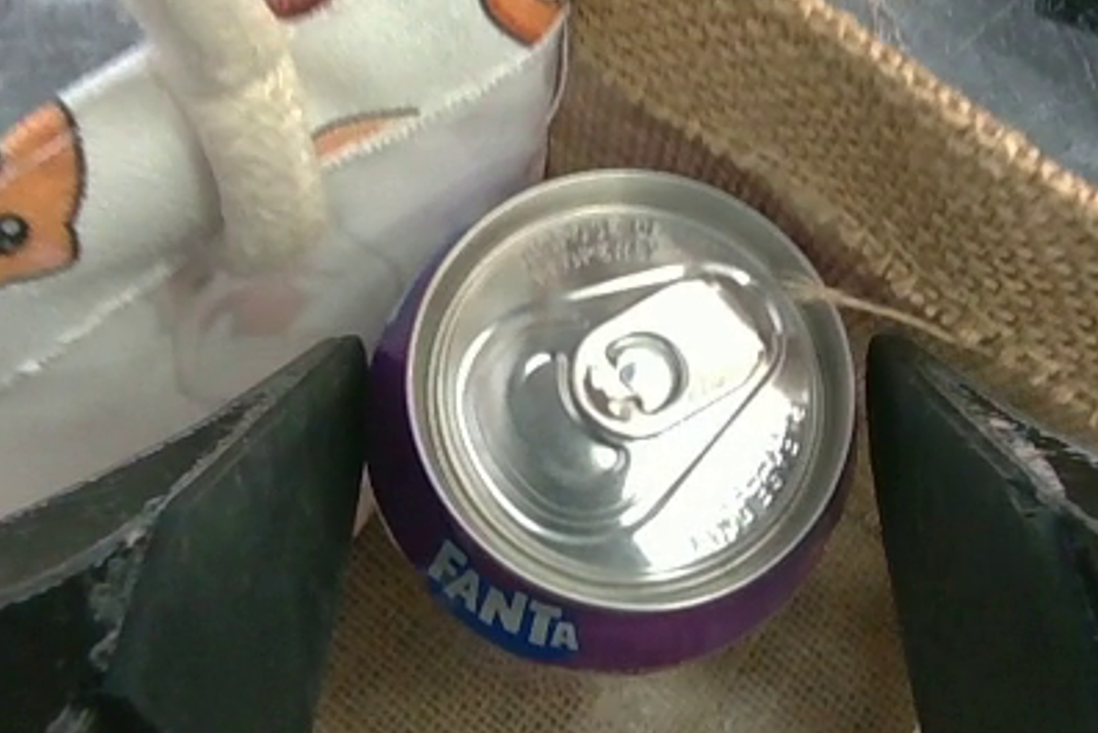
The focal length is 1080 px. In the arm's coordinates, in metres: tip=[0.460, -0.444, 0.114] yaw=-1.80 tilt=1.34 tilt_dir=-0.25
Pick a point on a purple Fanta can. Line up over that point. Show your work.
Purple Fanta can: at (609, 457)
Where the gripper would land: (613, 358)
Offset right in the image ≈ -0.003 m
Offset up in the image ≈ -0.019 m
Image right, in the arm's axes = (cos(yaw), sin(yaw)) = (cos(-1.80), sin(-1.80)) = (-0.227, -0.974)
Image up, in the arm's axes = (-sin(yaw), cos(yaw)) = (0.974, -0.227)
Move = offset right × image right + offset up × image up = -0.003 × (-0.227, -0.974) + (-0.019) × (0.974, -0.227) = (-0.018, 0.007) m
Goal = tip + move = (0.460, -0.444) + (-0.018, 0.007) = (0.442, -0.437) m
Distance to move = √((-0.018)² + 0.007²) = 0.019 m
Lined up to begin with (within 0.02 m)? 0.019 < 0.02, so yes
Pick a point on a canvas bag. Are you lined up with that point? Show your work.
Canvas bag: at (51, 311)
Where the gripper would land: (613, 358)
Offset right in the image ≈ -0.058 m
Offset up in the image ≈ -0.012 m, ignoring height (the point only appears above the landing spot because of the viewpoint)
Image right, in the arm's axes = (cos(yaw), sin(yaw)) = (cos(-1.80), sin(-1.80)) = (-0.227, -0.974)
Image up, in the arm's axes = (-sin(yaw), cos(yaw)) = (0.974, -0.227)
Move = offset right × image right + offset up × image up = -0.058 × (-0.227, -0.974) + (-0.012) × (0.974, -0.227) = (0.001, 0.059) m
Goal = tip + move = (0.460, -0.444) + (0.001, 0.059) = (0.461, -0.385) m
Distance to move = √(0.001² + 0.059²) = 0.059 m
Lined up (within 0.02 m)? 0.059 ≥ 0.02, so no
